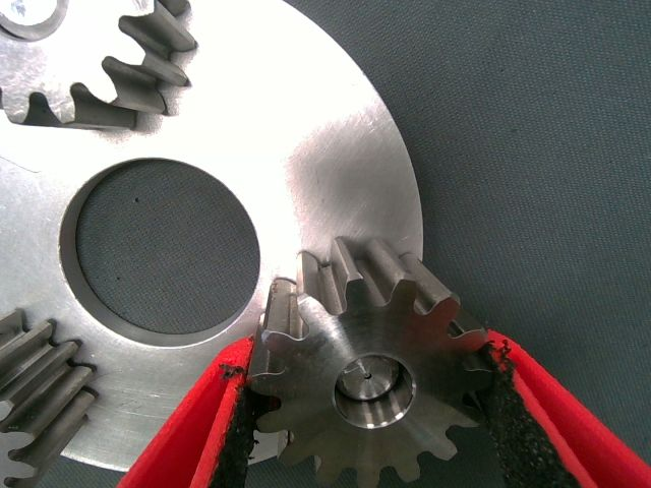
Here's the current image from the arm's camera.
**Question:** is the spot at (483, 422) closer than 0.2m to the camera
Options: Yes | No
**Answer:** Yes

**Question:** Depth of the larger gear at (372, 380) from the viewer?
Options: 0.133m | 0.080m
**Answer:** 0.080m

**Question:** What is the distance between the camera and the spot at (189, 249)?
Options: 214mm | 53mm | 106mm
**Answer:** 106mm

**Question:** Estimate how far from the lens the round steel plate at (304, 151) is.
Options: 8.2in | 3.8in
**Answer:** 3.8in

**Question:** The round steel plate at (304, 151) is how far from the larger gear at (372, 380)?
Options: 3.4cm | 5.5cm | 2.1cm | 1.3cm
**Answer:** 5.5cm

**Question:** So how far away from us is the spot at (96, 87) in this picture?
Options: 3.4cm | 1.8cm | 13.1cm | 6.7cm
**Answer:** 6.7cm

